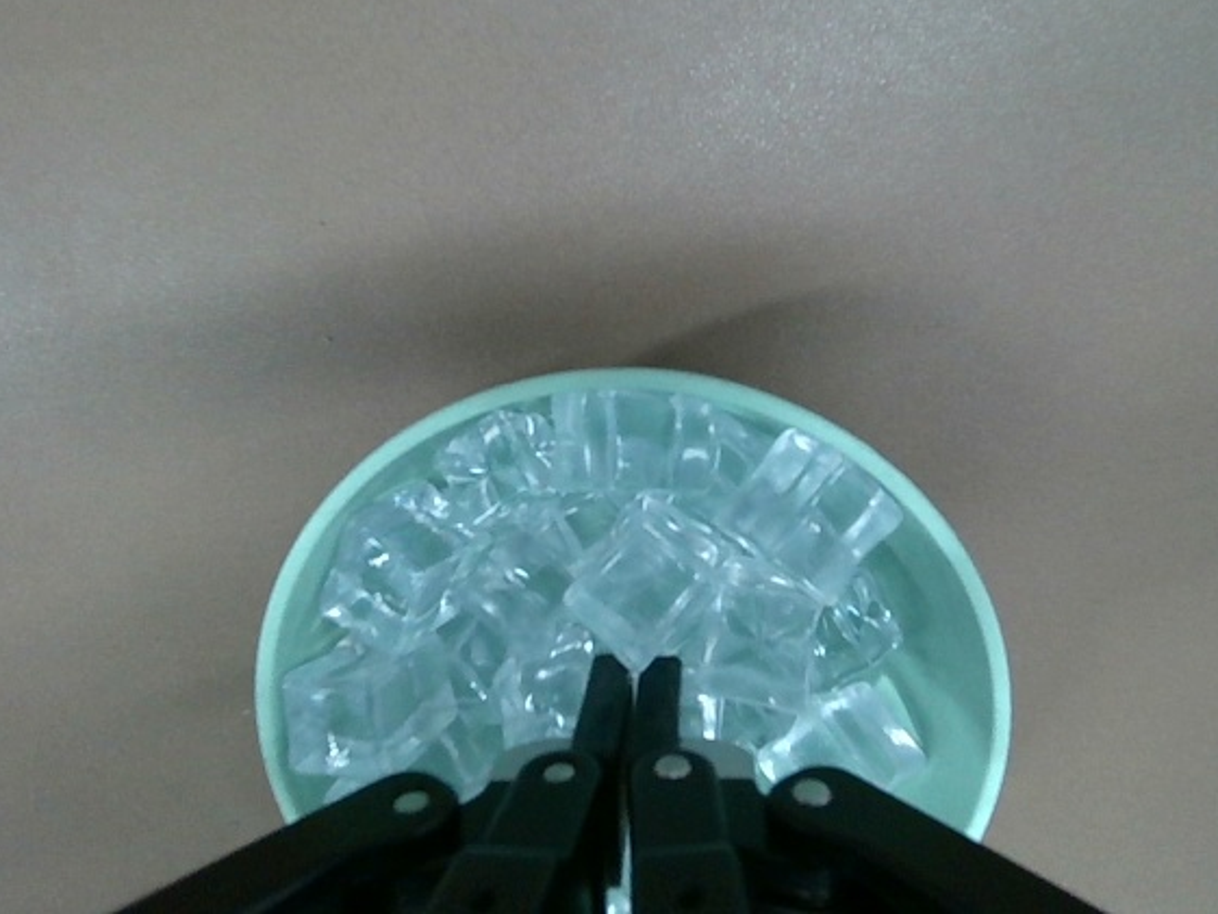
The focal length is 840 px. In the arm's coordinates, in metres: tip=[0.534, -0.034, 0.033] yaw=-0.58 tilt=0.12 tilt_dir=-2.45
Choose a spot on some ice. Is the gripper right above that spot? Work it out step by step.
Ice: at (622, 613)
Spot straight below the gripper: (649, 613)
Error right in the picture ~ -0.003 m
Error up in the picture ~ 0.016 m
Picture right, in the arm's axes = (cos(yaw), sin(yaw)) = (cos(-0.58), sin(-0.58)) = (0.836, -0.548)
Picture up, in the arm's axes = (-sin(yaw), cos(yaw)) = (0.548, 0.836)
Move = error right * picture right + error up * picture up = -0.003 * (0.836, -0.548) + 0.016 * (0.548, 0.836) = (0.006, 0.015) m
Goal = tip + move = (0.534, -0.034) + (0.006, 0.015) = (0.540, -0.019) m
Distance to move = sqrt(0.006**2 + 0.015**2) = 0.016 m
Lined up (within 0.02 m)? 0.016 < 0.02, so yes
